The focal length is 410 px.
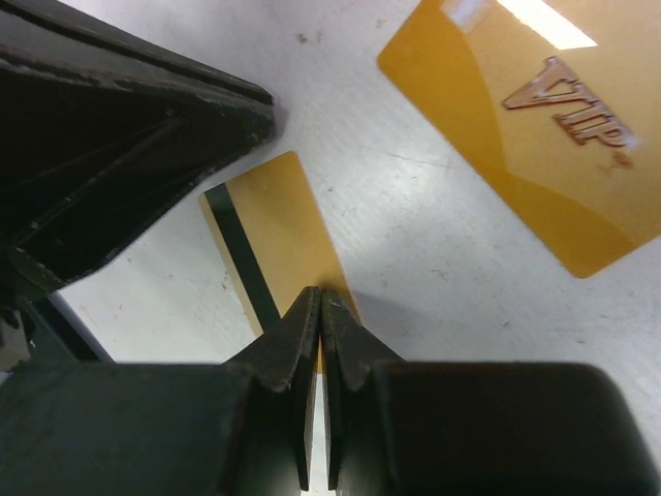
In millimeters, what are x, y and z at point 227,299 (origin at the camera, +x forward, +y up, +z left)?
(178, -23, 44)

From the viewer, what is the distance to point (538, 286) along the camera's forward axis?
11.6cm

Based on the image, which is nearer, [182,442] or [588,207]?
[182,442]

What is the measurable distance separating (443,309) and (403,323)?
0.016 m

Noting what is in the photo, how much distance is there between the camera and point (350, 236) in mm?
140

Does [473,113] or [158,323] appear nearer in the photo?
[473,113]

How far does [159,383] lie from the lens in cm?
3.2

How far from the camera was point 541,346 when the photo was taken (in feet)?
0.396

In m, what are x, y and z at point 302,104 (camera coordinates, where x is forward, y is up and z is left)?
(0.134, 0.047, 0.009)

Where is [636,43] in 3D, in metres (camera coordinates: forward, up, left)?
(0.091, 0.046, -0.069)

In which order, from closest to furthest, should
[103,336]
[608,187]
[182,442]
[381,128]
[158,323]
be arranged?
[182,442] → [608,187] → [381,128] → [158,323] → [103,336]

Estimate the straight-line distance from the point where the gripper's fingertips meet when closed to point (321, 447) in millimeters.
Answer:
77

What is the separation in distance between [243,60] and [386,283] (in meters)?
0.091

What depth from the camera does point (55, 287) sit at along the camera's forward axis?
107 mm

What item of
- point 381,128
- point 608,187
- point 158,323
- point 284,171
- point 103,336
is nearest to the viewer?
point 608,187

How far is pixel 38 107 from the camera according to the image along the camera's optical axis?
0.082 m

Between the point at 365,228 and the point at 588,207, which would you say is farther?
the point at 365,228

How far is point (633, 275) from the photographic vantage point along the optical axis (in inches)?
4.10

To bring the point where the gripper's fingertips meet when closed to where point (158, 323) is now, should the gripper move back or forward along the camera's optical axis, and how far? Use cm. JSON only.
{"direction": "forward", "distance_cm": 5.9}

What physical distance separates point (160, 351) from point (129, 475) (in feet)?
0.674

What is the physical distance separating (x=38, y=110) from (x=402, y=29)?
9.1 cm

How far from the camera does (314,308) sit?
4.94 inches

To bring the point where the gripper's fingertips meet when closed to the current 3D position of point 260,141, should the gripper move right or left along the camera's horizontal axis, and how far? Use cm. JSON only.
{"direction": "left", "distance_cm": 1.9}

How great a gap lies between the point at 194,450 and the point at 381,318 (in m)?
0.119

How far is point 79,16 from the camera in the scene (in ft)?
0.313

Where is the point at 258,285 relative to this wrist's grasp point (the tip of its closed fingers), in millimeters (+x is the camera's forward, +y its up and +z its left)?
(18, 3, 26)

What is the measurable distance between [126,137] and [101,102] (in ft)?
0.045
